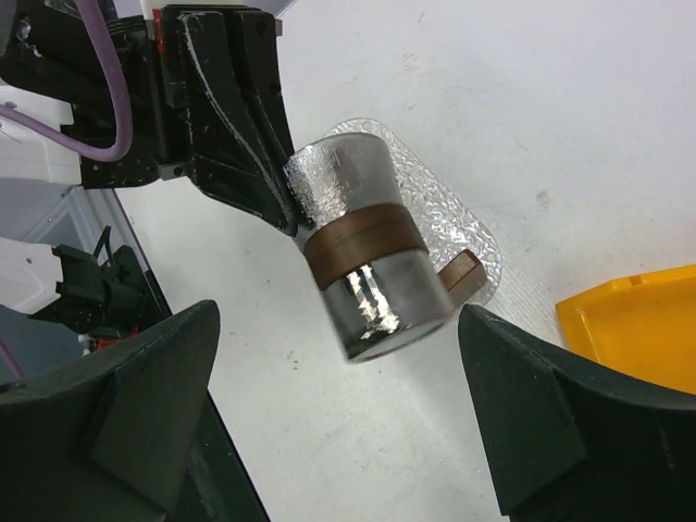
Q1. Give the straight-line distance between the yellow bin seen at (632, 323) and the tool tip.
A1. Something like 34.5 centimeters.

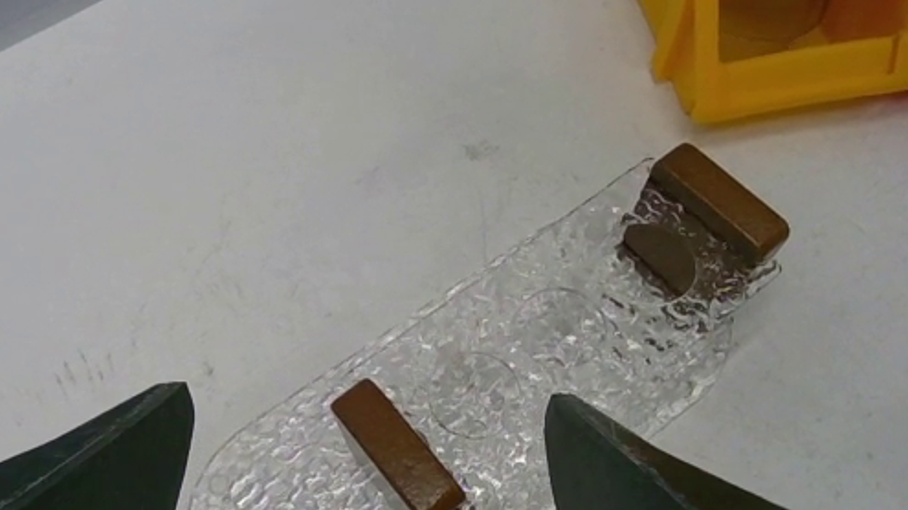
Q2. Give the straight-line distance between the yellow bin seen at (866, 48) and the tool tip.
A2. Something like 37.2 centimeters.

